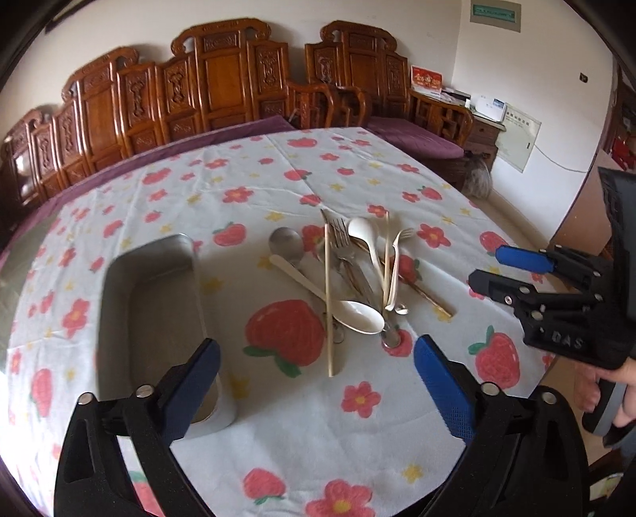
Find the real distance, not the image one, between the grey oblong metal tray @ (151,318) and the spot at (329,444).
a: 231 mm
b: 492 mm
a
Compare the grey oblong metal tray @ (151,318) with the spot at (189,106): which one is closer to the camera?
a: the grey oblong metal tray @ (151,318)
b: the spot at (189,106)
a
depth from camera for the spot at (244,267)
a: 130 mm
b: 440 mm
c: 195 mm
d: 293 mm
d
